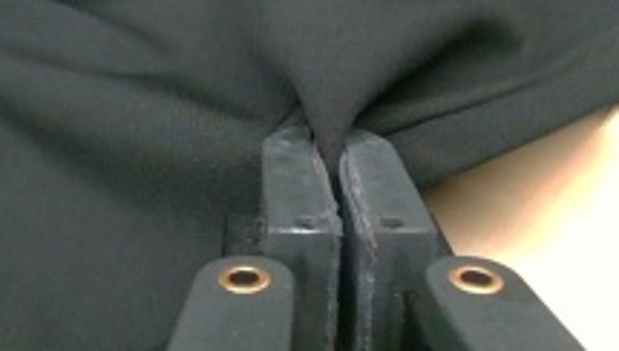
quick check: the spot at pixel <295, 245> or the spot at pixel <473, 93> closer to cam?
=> The spot at pixel <295, 245> is closer to the camera.
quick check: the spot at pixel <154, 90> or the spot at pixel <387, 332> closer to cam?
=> The spot at pixel <387, 332> is closer to the camera.
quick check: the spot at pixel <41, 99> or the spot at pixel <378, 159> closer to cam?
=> The spot at pixel <378, 159> is closer to the camera.
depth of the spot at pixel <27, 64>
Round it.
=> It's about 0.15 m away.
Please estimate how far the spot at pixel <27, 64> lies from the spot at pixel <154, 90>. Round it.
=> ~0.04 m
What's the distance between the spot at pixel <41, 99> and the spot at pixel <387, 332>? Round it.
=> Around 0.10 m, point to point.
